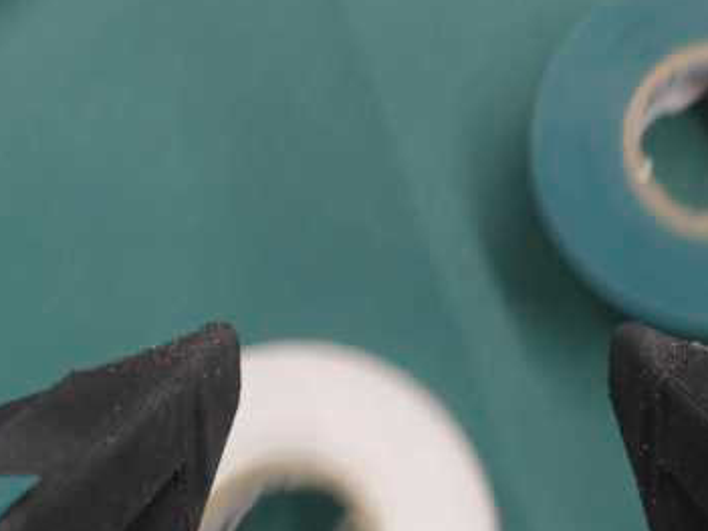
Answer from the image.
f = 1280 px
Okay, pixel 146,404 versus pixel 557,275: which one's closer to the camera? Pixel 146,404.
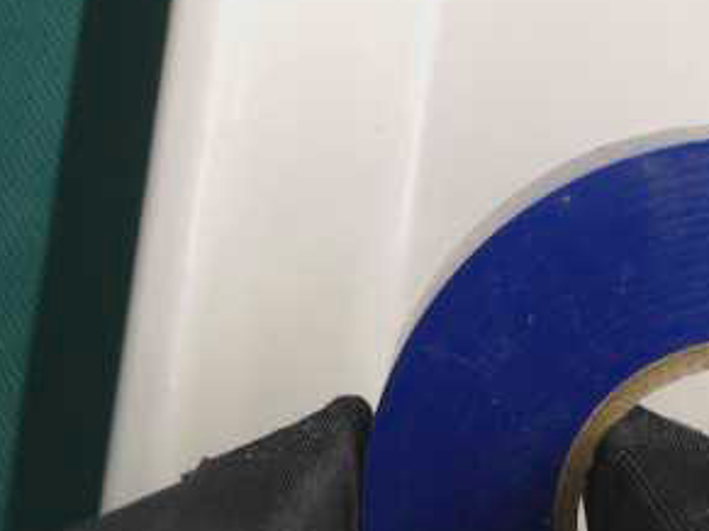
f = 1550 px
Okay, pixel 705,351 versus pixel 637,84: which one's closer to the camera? Pixel 705,351.
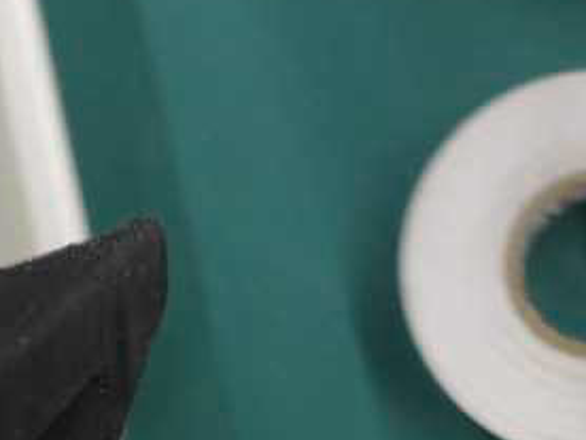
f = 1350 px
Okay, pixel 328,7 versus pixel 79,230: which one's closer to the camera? Pixel 79,230.
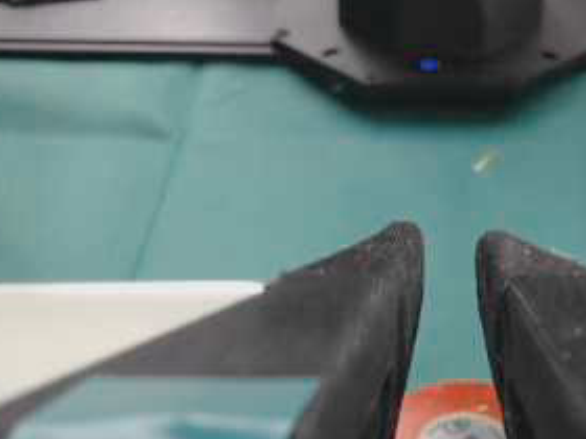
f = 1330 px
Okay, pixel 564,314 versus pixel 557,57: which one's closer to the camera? Pixel 564,314.
